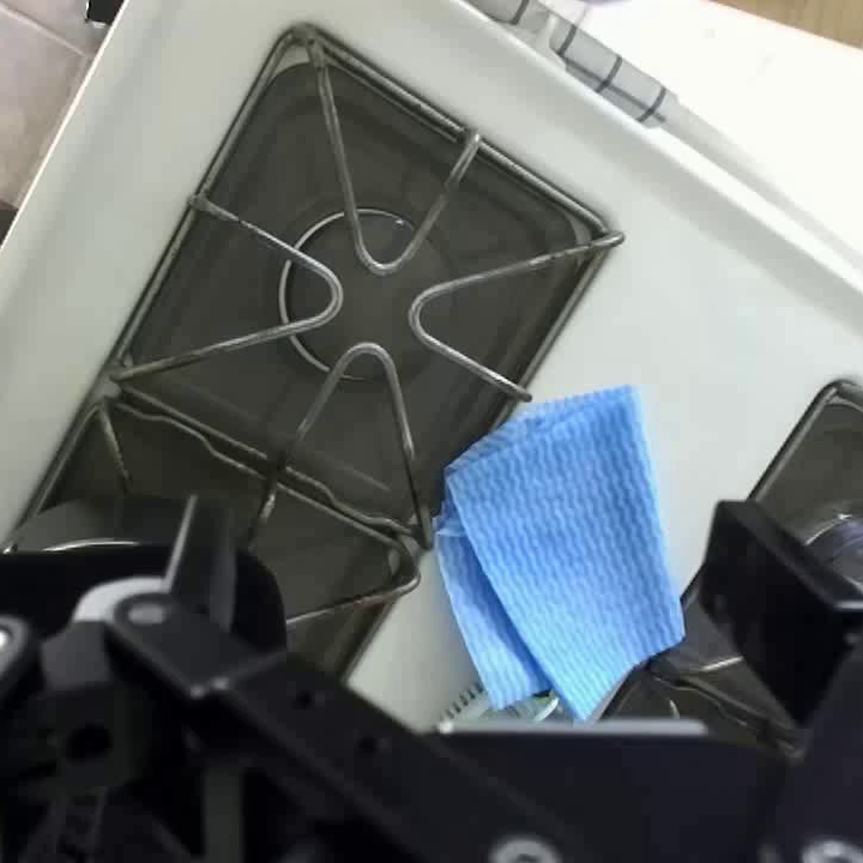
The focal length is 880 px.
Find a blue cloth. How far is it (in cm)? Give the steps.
Position in the image: (549, 537)
Edge pixels: (446, 584), (662, 540)
Size in pixels = sqrt((662 - 446)^2 + (584 - 540)^2) = 220 px
Physical size: about 13.8 cm
Distance = focal length * physical size / size in pixels = 880 * 13.8 / 220 = 55.2 cm
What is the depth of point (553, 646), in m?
0.53
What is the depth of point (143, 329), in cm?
48.5
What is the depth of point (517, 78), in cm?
47.6
